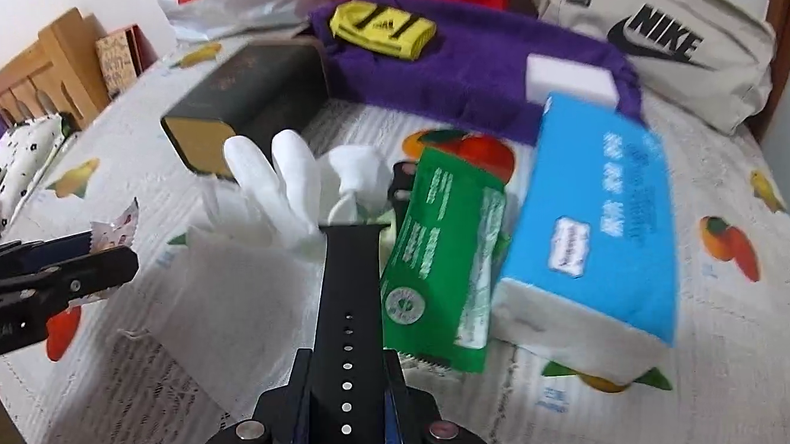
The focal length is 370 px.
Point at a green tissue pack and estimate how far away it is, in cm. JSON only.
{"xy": [435, 280], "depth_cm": 16.2}
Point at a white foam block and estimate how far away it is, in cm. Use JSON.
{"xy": [547, 74], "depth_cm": 23.9}
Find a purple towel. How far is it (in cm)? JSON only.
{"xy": [492, 60], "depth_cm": 30.6}
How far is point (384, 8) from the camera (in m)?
0.34
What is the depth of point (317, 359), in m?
0.11
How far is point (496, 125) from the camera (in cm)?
24.3
